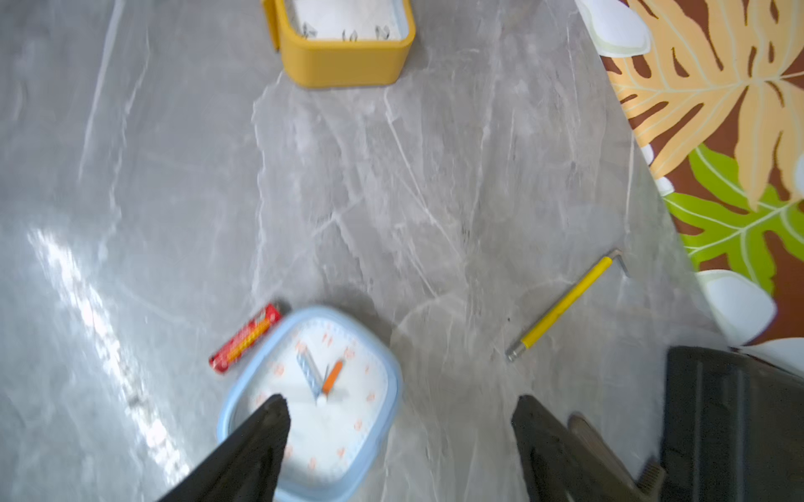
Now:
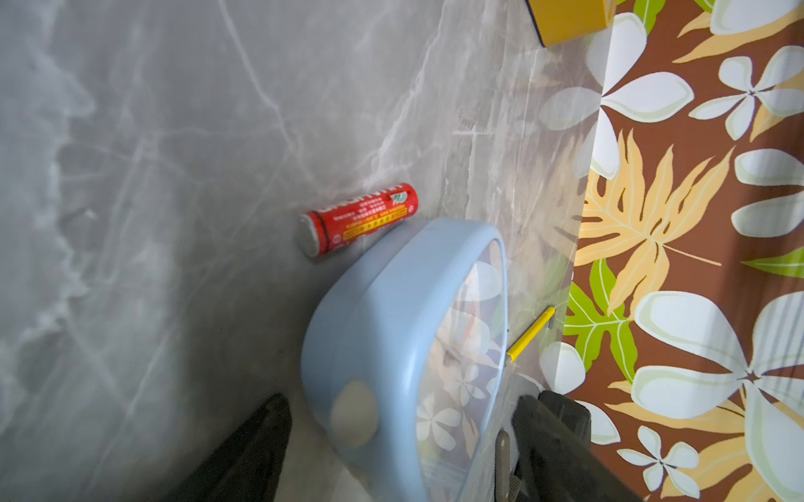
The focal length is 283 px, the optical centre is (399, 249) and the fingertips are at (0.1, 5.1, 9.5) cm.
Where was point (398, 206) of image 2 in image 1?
[260, 323]
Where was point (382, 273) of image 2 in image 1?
[238, 376]
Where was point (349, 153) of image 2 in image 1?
[232, 309]
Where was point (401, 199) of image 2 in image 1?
[262, 318]
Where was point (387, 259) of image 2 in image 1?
[245, 368]
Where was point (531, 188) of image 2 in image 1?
[460, 185]
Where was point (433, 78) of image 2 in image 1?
[273, 223]
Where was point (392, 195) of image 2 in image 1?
[255, 319]
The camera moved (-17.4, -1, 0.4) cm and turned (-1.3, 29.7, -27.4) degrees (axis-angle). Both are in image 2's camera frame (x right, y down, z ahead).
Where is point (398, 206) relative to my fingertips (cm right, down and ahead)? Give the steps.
In image 1: (260, 323)
Lens distortion: small
With the camera's turn undone = (260, 323) rotated by (1.3, -29.7, 27.4) degrees = (-48, 193)
Disparity in x = -48 - 398 = -446 px
Pixels from centre = -48 - 399 = -447 px
Depth = (focal length * move right - pixels from centre * move ahead) / disparity = (283 * (-17.4) - (-447) * 0.4) / (-446) = (-4924.2 - (-178.8)) / (-446) = -4745.4 / (-446) = 10.6 cm
Right of the camera = (x - centre x) * depth / focal length = (398 - 399) * 10.6 / 283 = 0.0 cm
Down from the camera = (y - centre y) * depth / focal length = (206 - 249) * 10.6 / 283 = -1.6 cm
From the fingertips = (right, down, depth) - fingertips = (0.0, -1.6, 10.6) - (0.1, 5.1, 9.5) = (-0.1, -6.7, 1.1) cm
Would closing now pinch that exact spot? no
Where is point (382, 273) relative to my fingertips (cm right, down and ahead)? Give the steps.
In image 1: (238, 376)
Lens distortion: small
With the camera's turn undone = (238, 376) rotated by (1.3, -29.7, 27.4) degrees = (-166, 256)
Disparity in x = -166 - 382 = -548 px
Pixels from centre = -166 - 399 = -565 px
Depth = (focal length * move right - pixels from centre * move ahead) / disparity = (283 * (-17.4) - (-565) * 0.4) / (-548) = (-4924.2 - (-226)) / (-548) = -4698.2 / (-548) = 8.6 cm
Right of the camera = (x - centre x) * depth / focal length = (382 - 399) * 8.6 / 283 = -0.5 cm
Down from the camera = (y - centre y) * depth / focal length = (273 - 249) * 8.6 / 283 = 0.7 cm
From the fingertips = (right, down, depth) - fingertips = (-0.5, 0.7, 8.6) - (0.1, 5.1, 9.5) = (-0.6, -4.4, -0.9) cm
Would closing now pinch that exact spot? no
